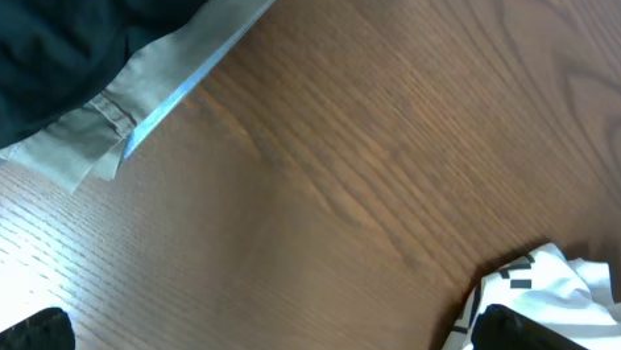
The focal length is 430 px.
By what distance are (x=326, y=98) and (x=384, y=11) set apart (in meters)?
0.087

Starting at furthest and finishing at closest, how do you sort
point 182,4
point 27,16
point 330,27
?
point 330,27 > point 182,4 > point 27,16

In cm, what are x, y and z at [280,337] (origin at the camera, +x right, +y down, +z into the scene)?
(-2.6, 13.5, 35.3)

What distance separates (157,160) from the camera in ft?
0.979

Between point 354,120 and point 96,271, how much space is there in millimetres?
227

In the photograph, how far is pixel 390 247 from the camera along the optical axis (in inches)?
15.16

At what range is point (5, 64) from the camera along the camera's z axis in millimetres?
189

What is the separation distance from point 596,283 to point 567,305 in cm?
8.1

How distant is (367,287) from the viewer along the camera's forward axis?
38.0 centimetres

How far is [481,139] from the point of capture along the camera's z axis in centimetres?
41.0

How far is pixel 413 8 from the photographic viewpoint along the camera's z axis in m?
0.364

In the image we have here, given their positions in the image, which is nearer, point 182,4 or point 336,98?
point 182,4

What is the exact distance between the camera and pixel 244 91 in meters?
0.317

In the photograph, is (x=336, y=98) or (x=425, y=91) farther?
(x=425, y=91)

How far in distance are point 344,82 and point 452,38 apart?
11.2 cm

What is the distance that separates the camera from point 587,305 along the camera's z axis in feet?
1.358

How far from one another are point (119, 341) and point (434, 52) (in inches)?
13.53

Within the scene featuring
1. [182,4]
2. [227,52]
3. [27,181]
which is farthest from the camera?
[227,52]

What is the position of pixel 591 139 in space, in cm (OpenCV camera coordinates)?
(29.0, -3.7, 46.7)

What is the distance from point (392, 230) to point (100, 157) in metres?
0.250

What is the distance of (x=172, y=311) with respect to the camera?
315mm

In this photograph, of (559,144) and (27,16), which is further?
(559,144)

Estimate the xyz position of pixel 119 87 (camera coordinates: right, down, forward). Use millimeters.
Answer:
(-115, -52, 248)
